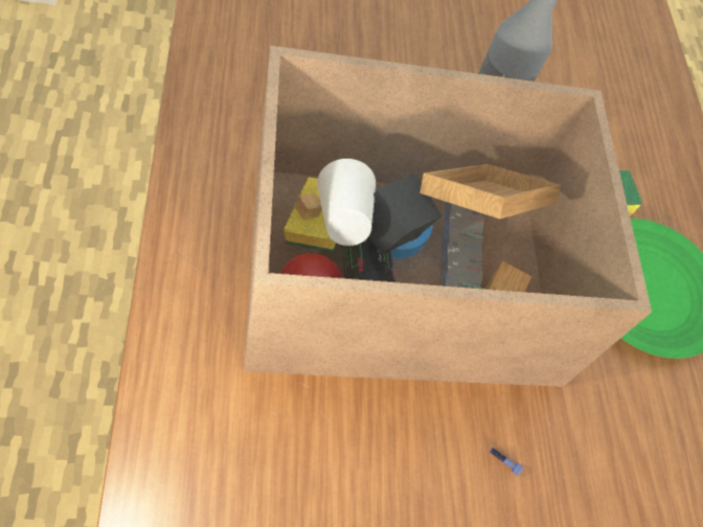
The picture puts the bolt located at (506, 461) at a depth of 85.6 centimetres.
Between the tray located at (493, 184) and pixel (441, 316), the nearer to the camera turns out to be pixel (441, 316).
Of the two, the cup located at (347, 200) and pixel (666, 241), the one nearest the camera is the cup located at (347, 200).
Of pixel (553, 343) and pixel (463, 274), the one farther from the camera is pixel (463, 274).
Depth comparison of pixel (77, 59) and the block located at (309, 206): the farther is pixel (77, 59).
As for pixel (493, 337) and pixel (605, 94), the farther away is pixel (605, 94).
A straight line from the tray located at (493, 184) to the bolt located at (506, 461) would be 34.2 centimetres long.
